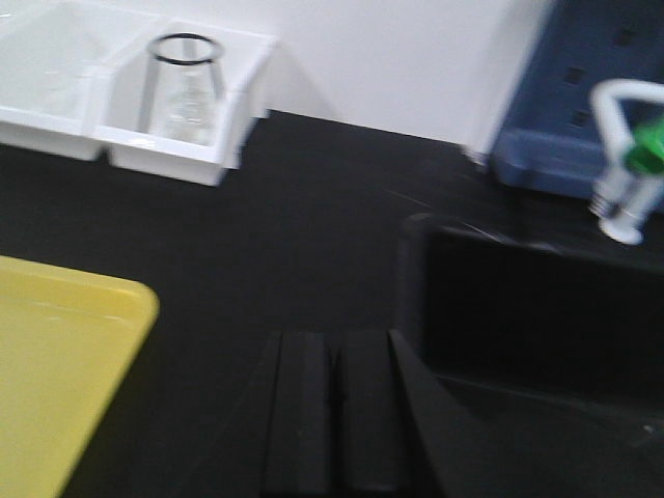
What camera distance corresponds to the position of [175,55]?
64.6 centimetres

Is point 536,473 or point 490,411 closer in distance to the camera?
point 536,473

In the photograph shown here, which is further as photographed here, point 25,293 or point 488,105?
point 488,105

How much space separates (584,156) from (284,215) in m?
0.415

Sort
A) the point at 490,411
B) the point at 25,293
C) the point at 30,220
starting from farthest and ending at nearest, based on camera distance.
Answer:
the point at 490,411
the point at 30,220
the point at 25,293

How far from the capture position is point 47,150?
25.28 inches

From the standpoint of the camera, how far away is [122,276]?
0.512 meters

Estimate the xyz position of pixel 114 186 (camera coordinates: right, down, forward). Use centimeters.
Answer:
(-25.9, -5.4, 61.4)

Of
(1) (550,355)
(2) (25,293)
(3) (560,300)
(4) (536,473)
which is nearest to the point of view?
(4) (536,473)

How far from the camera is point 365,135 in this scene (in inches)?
30.28

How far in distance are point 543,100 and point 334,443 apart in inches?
27.61

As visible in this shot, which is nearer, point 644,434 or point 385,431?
point 385,431

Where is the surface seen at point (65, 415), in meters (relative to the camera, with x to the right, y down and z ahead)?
(-0.206, 0.142, 0.399)

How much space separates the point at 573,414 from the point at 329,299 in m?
0.453

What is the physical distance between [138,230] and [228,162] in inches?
5.72

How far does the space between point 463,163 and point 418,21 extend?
0.669 ft

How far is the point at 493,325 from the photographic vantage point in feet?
2.286

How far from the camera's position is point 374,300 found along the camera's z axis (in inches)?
20.85

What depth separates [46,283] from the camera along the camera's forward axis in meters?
0.463

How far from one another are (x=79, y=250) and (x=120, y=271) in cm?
5.4

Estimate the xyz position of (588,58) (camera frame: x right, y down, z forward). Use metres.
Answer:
(0.319, -0.216, 0.645)

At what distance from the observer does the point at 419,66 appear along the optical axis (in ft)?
2.348

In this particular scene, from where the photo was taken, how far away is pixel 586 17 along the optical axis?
24.14 inches
